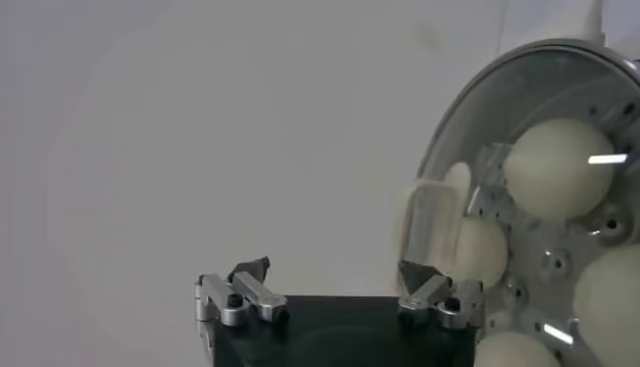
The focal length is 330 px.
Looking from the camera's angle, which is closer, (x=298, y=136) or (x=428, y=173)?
(x=428, y=173)

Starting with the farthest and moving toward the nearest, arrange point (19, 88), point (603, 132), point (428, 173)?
point (19, 88) → point (428, 173) → point (603, 132)

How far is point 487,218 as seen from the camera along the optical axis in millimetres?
339

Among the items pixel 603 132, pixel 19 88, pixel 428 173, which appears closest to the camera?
pixel 603 132

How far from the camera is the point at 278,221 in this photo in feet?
1.945

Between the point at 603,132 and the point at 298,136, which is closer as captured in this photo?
the point at 603,132

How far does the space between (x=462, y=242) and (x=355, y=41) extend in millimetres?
415

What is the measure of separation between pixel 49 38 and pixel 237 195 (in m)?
0.379

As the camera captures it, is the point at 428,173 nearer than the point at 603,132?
No

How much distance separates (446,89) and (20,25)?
2.317ft

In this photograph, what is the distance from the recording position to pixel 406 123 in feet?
1.995

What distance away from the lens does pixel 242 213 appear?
58.3 centimetres

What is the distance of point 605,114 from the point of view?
23.9 cm

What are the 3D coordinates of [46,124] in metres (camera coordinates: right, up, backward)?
(-0.438, 0.095, -0.525)

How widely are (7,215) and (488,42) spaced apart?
0.882 metres

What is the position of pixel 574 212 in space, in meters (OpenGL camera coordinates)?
(0.187, -0.021, -0.238)

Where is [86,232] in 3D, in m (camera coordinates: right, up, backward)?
(-0.390, -0.082, -0.548)

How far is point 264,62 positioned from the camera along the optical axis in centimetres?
56.8

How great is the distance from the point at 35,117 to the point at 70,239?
7.99 inches

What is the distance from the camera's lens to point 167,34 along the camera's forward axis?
1.778 feet

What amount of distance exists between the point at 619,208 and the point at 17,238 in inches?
30.02

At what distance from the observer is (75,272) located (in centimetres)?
55.0

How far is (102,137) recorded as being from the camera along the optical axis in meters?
0.541
